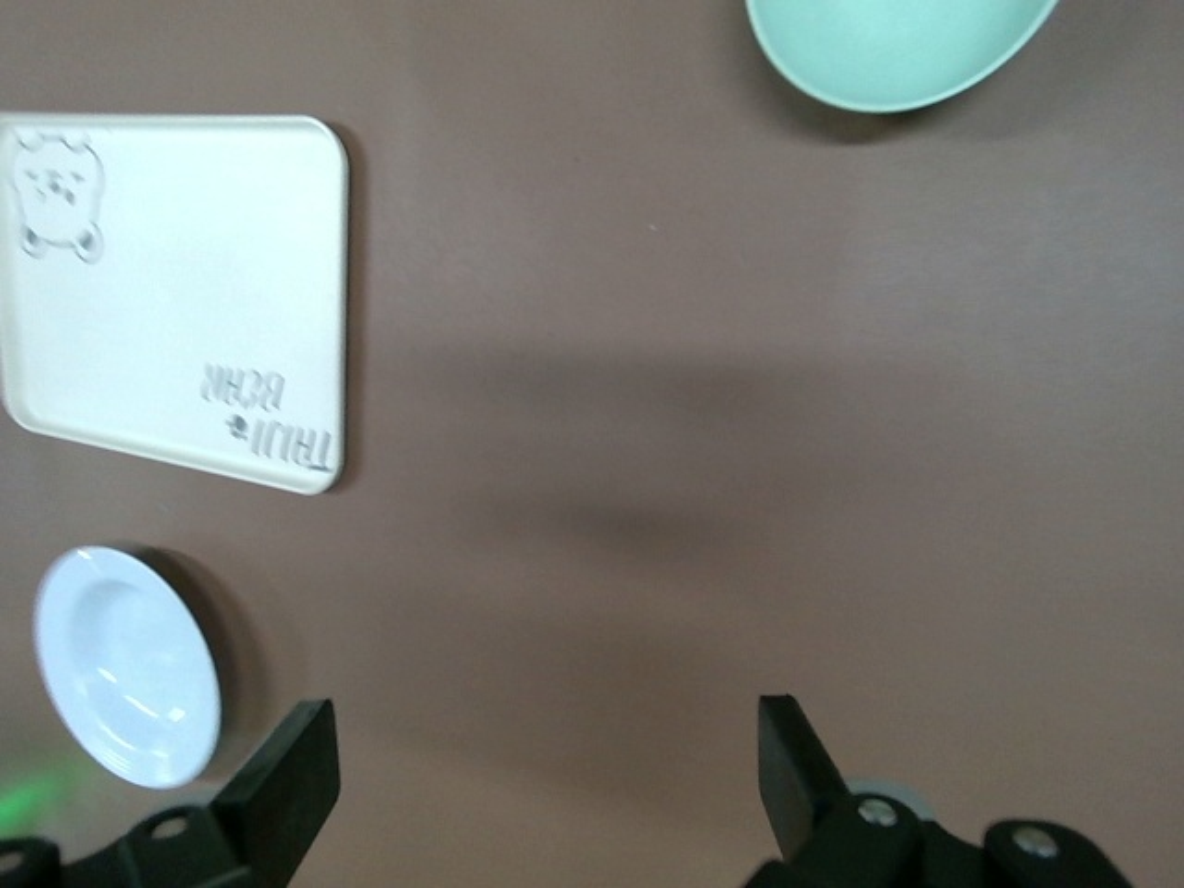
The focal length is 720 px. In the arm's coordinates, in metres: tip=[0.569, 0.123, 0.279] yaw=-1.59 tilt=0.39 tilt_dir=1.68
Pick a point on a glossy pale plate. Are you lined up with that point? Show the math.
Glossy pale plate: pixel (881, 56)
Going straight down, the gripper lands at: (752, 474)
Error right in the image ≈ 0.061 m
Error up in the image ≈ 0.217 m
Image right, in the arm's axes = (cos(yaw), sin(yaw)) = (cos(-1.59), sin(-1.59)) = (-0.019, -1.000)
Image up, in the arm's axes = (-sin(yaw), cos(yaw)) = (1.000, -0.019)
Move = error right · image right + error up · image up = 0.061 · (-0.019, -1.000) + 0.217 · (1.000, -0.019) = (0.216, -0.065) m
New position = tip + move = (0.569, 0.123) + (0.216, -0.065) = (0.785, 0.058) m
Length of the move = √(0.216² + (-0.065)²) = 0.226 m
Lined up (within 0.02 m)? 0.226 ≥ 0.02, so no
